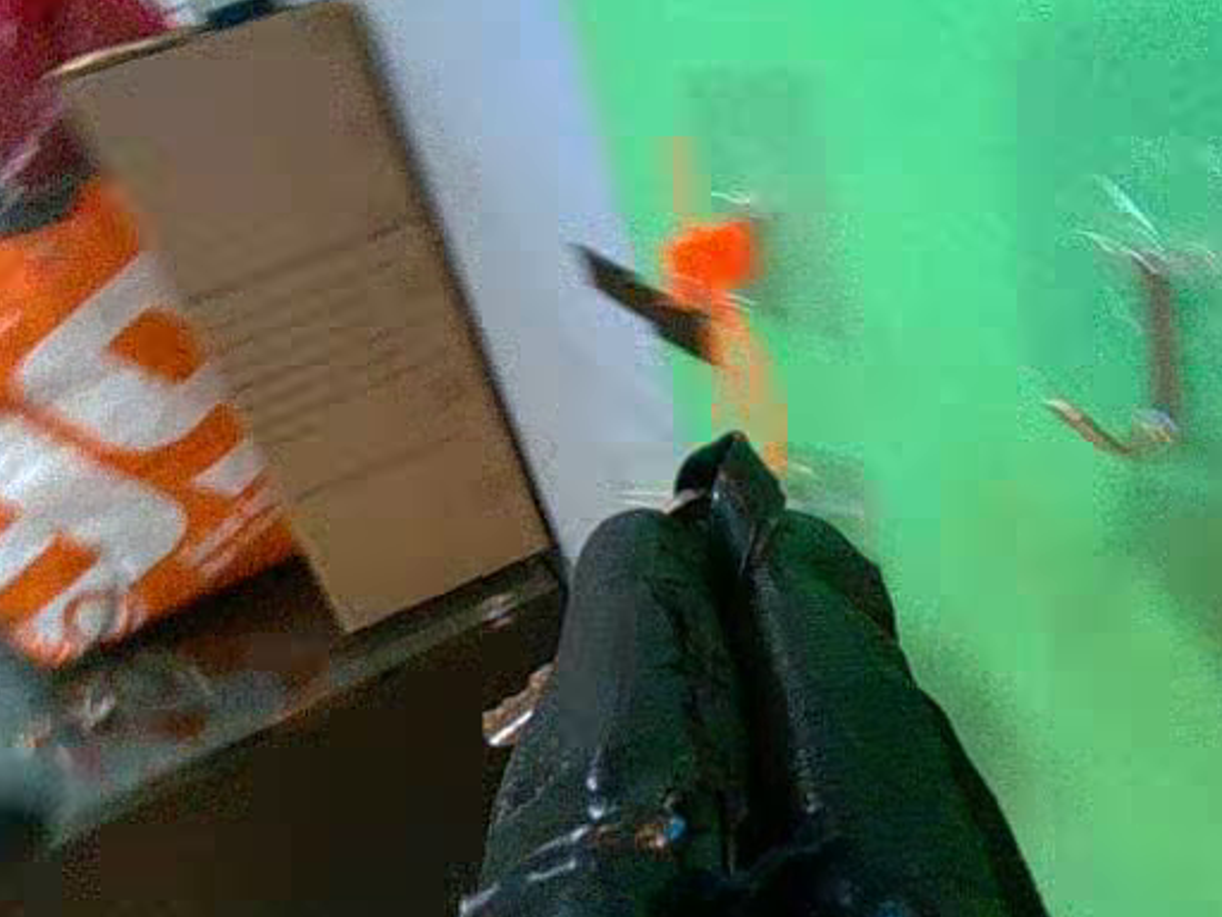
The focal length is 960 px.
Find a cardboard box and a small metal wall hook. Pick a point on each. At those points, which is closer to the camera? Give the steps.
Cardboard box: pixel (249, 139), depth ≈ 55.3 cm
Small metal wall hook: pixel (1156, 426), depth ≈ 12.8 cm
Comparison: 12.8 < 55.3
Closer to the camera: small metal wall hook
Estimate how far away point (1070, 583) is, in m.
0.159
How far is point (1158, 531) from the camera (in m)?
0.135
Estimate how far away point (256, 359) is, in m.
0.597
